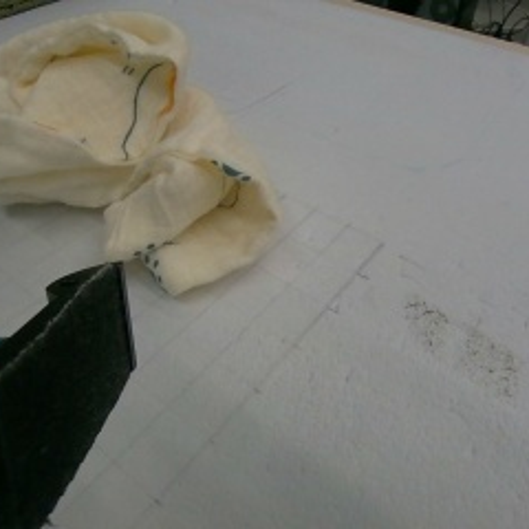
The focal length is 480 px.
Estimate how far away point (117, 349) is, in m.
0.09
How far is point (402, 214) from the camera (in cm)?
24.2
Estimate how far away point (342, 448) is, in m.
0.16
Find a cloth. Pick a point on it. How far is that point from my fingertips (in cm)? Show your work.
Where the fingertips would meet: pixel (330, 291), depth ≈ 11.2 cm
Cloth: pixel (111, 133), depth ≈ 21.9 cm
Ahead = object depth − fingertip depth = 21.9 − 11.2 = 10.7 cm
Right of the fingertips ≈ -9.2 cm
Down from the fingertips ≈ -6.6 cm
Distance = √(ahead² + right² + down²) = √(10.7² + (-9.2)² + (-6.6)²) = 15.6 cm
